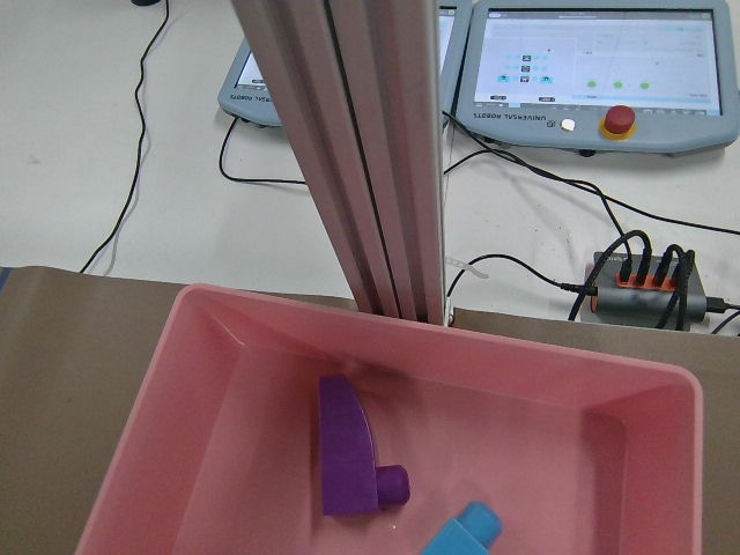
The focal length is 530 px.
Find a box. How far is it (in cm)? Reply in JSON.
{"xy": [574, 442], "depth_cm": 37.9}
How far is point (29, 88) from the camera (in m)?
0.803
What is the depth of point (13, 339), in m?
0.486
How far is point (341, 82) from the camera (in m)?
0.189
